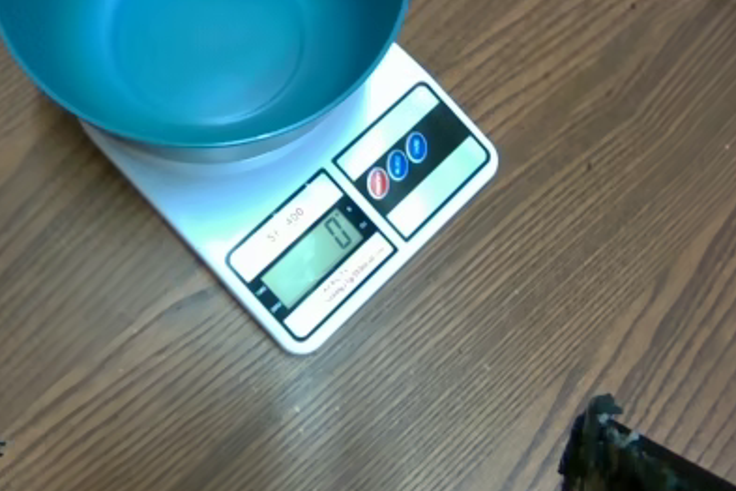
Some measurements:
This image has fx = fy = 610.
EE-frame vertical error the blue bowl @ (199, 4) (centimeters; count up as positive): 4.0
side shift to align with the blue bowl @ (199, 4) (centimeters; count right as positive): -4.3
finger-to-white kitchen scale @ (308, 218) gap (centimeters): 20.7
